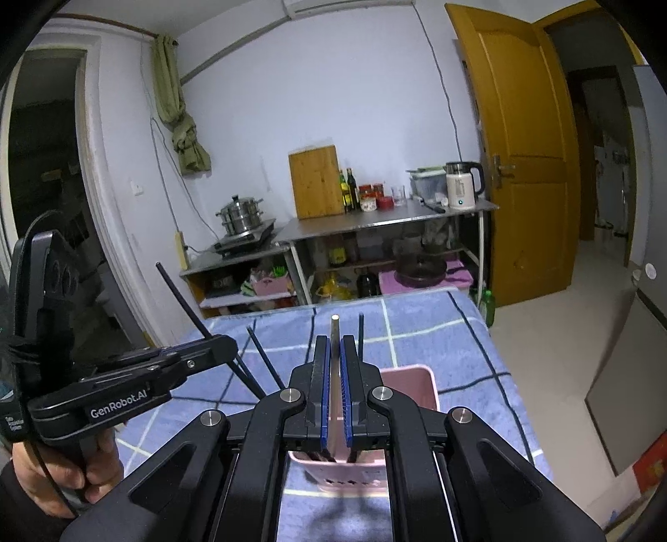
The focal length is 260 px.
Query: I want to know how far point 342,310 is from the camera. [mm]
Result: It's about 610 mm away.
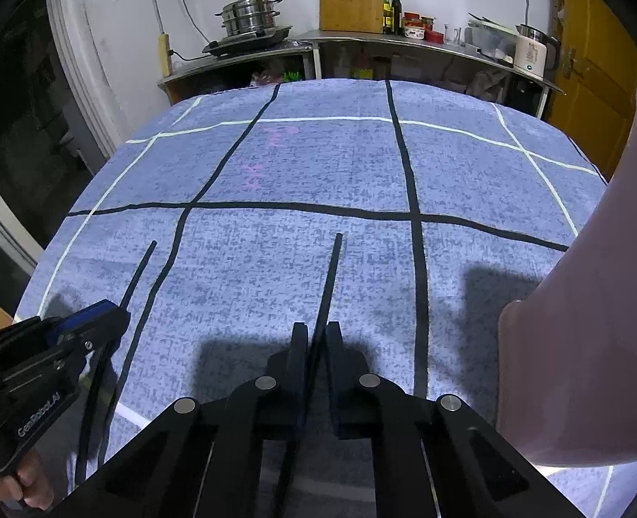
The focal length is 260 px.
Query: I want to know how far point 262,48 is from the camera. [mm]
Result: It's about 799 mm away.
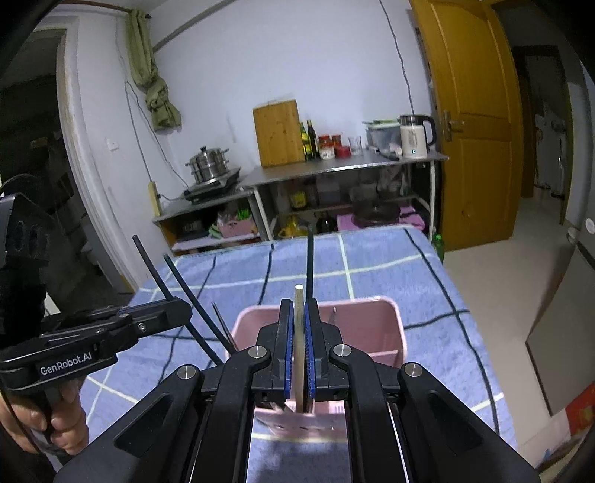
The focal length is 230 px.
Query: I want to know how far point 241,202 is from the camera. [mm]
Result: It's about 1306 mm away.
